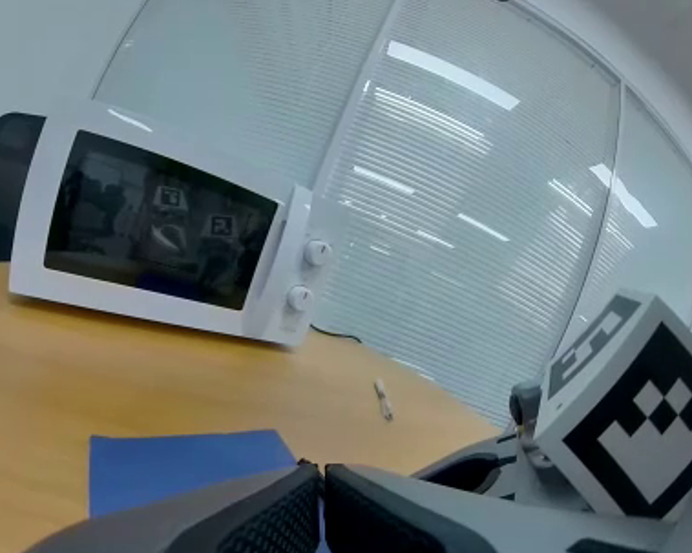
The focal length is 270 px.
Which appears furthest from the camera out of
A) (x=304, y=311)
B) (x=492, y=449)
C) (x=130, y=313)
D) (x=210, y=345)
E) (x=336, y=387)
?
(x=304, y=311)

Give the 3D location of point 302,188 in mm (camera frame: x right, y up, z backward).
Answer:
(-61, 127, -394)

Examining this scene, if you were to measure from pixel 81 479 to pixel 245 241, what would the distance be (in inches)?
12.64

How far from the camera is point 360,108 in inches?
35.94

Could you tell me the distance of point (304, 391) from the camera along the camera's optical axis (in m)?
0.331

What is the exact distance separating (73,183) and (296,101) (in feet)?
2.790

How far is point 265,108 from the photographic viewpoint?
0.899 metres

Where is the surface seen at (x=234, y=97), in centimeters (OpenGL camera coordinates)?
(-37.6, 65.9, -89.0)

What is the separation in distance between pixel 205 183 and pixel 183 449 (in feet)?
0.986

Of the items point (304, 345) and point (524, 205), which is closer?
point (304, 345)

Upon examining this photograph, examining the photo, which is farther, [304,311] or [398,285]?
[398,285]

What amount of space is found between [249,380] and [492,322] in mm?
906

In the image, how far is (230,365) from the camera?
314 millimetres

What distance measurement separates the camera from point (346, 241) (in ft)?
3.004

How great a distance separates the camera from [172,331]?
338 millimetres

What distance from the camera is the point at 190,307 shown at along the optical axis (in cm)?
33.7

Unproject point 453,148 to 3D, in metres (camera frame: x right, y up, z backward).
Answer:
(0.374, 0.450, -0.932)

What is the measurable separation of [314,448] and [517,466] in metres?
0.175

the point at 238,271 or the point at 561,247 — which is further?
the point at 561,247

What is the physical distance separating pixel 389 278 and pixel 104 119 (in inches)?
32.39

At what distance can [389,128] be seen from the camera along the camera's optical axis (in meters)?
0.919

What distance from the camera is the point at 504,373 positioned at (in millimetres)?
941

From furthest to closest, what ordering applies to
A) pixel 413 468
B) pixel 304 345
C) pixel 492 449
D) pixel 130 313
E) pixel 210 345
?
pixel 304 345 → pixel 210 345 → pixel 130 313 → pixel 413 468 → pixel 492 449
